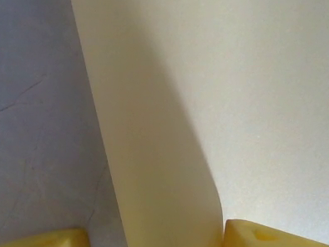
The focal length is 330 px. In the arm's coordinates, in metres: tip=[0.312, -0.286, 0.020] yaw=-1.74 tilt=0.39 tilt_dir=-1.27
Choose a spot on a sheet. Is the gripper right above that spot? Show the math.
Sheet: pixel (245, 62)
Where the gripper would land: (150, 236)
Error right in the picture ~ 0.027 m
Error up in the picture ~ 0.048 m
Picture right, in the arm's axes = (cos(yaw), sin(yaw)) = (cos(-1.74), sin(-1.74)) = (-0.168, -0.986)
Picture up, in the arm's axes = (-sin(yaw), cos(yaw)) = (0.986, -0.168)
Move = error right * picture right + error up * picture up = 0.027 * (-0.168, -0.986) + 0.048 * (0.986, -0.168) = (0.043, -0.035) m
Target = tip + move = (0.312, -0.286) + (0.043, -0.035) = (0.355, -0.321) m
Distance to move = sqrt(0.043**2 + (-0.035)**2) = 0.055 m
Lined up (within 0.02 m)? 0.055 >= 0.02, so no
